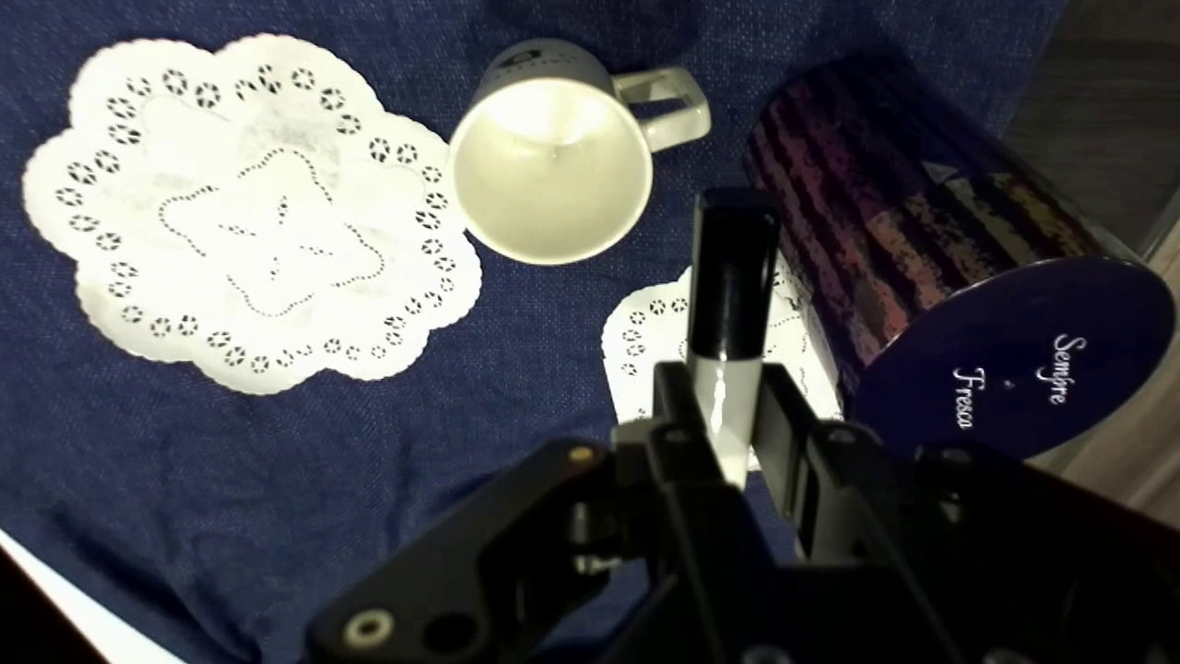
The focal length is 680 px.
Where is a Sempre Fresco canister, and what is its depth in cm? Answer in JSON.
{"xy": [941, 254], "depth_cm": 25.0}
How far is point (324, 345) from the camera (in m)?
0.485
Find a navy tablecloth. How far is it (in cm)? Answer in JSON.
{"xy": [544, 368], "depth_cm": 52.4}
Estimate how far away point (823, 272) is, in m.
0.300
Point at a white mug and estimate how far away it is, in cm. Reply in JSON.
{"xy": [553, 176], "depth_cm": 35.9}
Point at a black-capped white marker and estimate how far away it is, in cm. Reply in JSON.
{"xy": [731, 319], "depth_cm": 15.8}
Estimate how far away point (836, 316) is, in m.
0.288
